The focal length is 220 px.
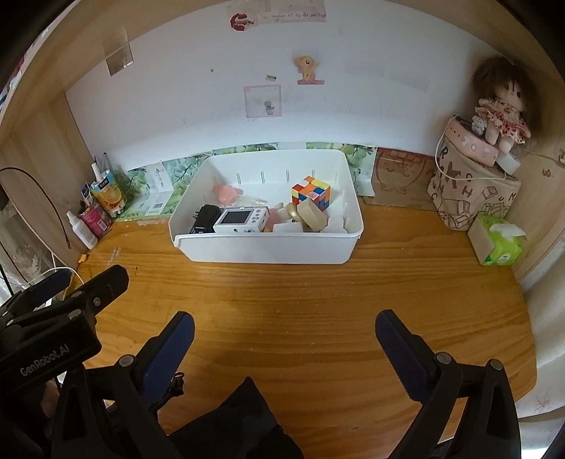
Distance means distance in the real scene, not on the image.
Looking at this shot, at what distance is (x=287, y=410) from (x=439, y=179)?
52.5cm

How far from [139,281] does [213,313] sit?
18.9 centimetres

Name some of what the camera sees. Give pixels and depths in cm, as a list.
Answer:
- white bin (268, 247): 32.1 cm

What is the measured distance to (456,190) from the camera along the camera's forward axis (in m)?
0.327

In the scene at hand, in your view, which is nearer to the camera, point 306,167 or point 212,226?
point 212,226

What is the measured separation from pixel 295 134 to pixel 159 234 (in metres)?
0.369

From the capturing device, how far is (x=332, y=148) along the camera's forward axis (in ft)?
1.373

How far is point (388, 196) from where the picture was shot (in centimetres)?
44.6

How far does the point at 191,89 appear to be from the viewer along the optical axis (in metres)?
0.320

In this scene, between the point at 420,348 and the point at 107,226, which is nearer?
the point at 420,348

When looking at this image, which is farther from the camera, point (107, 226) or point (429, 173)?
point (107, 226)

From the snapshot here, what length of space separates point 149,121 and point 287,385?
0.585m

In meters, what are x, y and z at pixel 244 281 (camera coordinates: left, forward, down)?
(0.068, 0.349, 0.052)

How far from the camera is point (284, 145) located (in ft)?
1.405

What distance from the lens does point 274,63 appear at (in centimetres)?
28.3

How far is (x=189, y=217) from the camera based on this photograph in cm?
38.3

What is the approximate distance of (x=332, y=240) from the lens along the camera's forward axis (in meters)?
0.297

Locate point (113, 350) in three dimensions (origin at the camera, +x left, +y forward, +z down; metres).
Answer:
(0.320, 0.276, 0.186)
